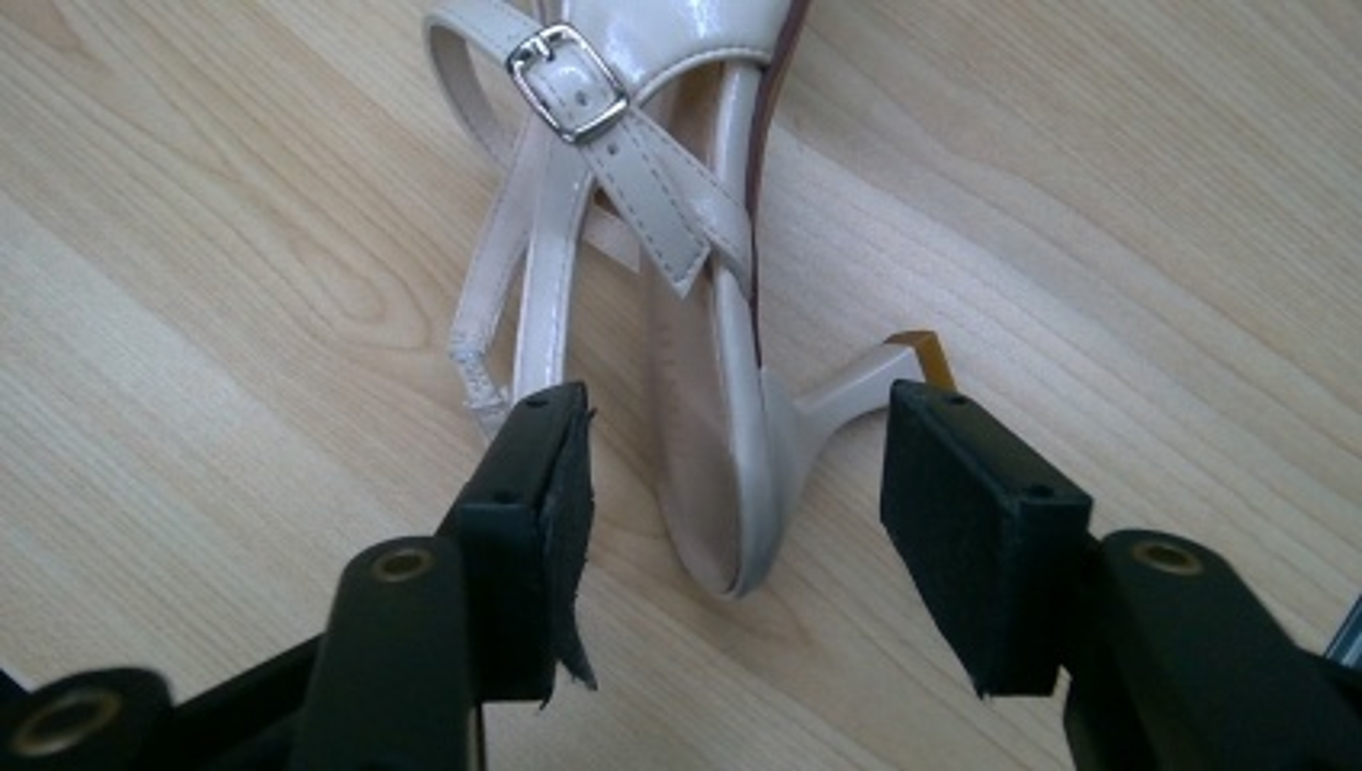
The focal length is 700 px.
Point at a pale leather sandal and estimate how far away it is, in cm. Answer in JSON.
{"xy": [644, 75], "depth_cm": 11.2}
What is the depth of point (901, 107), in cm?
18.2
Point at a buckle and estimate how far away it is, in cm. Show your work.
Pixel: (538, 49)
Edge pixels: (535, 107), (599, 59)
Span in pixels = √((599 − 535)² + (107 − 59)²) = 80 px
Actual span ≈ 1.2 cm
Distance = focal length × actual span ÷ span in pixels = 700 × 1.2 ÷ 80 = 10.5 cm
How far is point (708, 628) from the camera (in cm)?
16.6
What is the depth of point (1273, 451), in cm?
17.5
